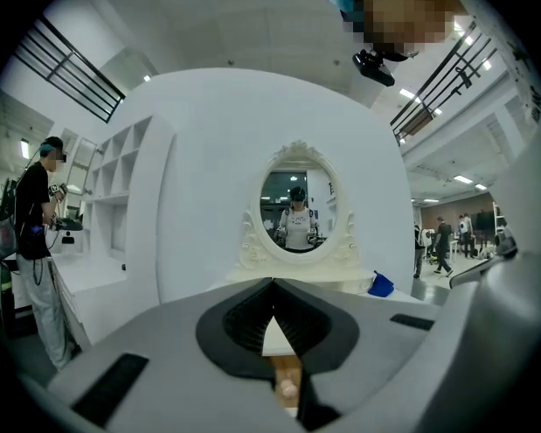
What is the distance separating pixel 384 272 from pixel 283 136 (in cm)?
110.1

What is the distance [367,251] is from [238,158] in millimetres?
984

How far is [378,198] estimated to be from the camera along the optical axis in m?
0.701

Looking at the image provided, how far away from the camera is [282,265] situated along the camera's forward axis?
67.1cm

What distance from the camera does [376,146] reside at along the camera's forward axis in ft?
2.437

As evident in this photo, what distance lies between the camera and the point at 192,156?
829mm

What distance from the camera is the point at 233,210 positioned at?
0.756 m

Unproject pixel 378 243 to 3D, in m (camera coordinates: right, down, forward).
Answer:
(0.659, 0.169, 0.669)

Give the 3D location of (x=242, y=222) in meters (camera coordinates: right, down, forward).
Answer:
(-0.156, 0.034, 0.727)

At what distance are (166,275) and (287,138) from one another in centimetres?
123.9

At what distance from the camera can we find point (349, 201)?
27.96 inches

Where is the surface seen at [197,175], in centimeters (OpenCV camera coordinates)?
(-49.5, -27.6, 80.5)

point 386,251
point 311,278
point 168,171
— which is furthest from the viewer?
point 168,171

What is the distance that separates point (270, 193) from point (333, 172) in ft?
1.284

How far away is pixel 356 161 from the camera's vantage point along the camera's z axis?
0.738 metres

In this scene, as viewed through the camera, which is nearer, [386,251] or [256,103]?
[386,251]

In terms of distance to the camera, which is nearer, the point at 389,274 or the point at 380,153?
the point at 389,274

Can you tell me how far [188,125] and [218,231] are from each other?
0.937m

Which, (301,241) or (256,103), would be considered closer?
(301,241)

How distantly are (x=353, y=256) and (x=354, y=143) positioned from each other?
75.7 cm

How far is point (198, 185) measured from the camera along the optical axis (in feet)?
2.609

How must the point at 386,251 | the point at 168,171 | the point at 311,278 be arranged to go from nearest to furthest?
the point at 311,278
the point at 386,251
the point at 168,171

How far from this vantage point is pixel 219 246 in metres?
0.737
